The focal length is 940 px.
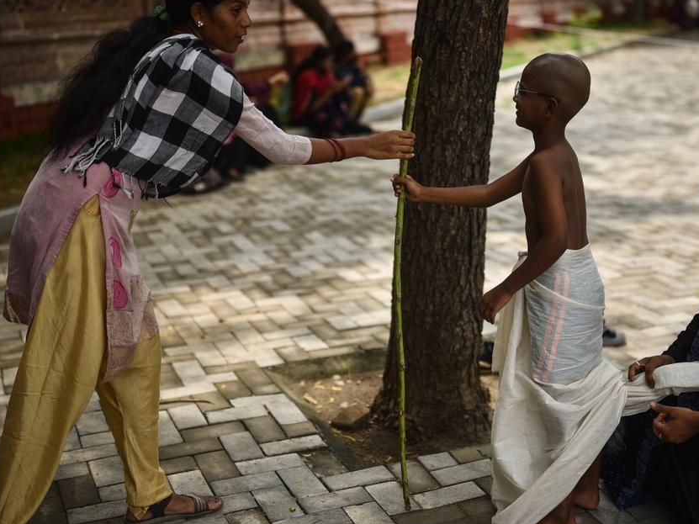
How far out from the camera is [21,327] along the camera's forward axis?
5.38 m

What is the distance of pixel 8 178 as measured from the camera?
8561mm

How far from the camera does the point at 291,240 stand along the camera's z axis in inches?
282

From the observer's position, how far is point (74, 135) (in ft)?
9.49

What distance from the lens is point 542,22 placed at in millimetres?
23677

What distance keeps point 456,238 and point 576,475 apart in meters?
1.13

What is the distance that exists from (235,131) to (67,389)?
3.15 feet

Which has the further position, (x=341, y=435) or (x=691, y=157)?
(x=691, y=157)

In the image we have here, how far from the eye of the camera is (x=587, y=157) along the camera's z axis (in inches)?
397

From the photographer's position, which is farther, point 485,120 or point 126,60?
point 485,120

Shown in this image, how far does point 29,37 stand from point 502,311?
7.90 meters

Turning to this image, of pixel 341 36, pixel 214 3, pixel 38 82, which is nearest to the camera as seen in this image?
pixel 214 3

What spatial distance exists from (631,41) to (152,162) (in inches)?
857

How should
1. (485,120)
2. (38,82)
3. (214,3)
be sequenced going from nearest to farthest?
(214,3) < (485,120) < (38,82)

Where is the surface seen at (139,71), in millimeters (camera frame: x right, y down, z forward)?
(-627, -571, 2836)

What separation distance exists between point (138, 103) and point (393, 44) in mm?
13845

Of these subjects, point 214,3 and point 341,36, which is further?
point 341,36

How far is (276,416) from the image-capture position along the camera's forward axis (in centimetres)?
422

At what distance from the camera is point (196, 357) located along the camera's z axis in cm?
493

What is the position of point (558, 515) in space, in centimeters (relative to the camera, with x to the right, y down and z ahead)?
(71, 87, 318)

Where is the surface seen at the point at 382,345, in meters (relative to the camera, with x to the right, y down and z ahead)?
(0.18, 0.45, 5.12)

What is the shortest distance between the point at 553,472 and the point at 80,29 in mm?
8756

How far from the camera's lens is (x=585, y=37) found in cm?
2237
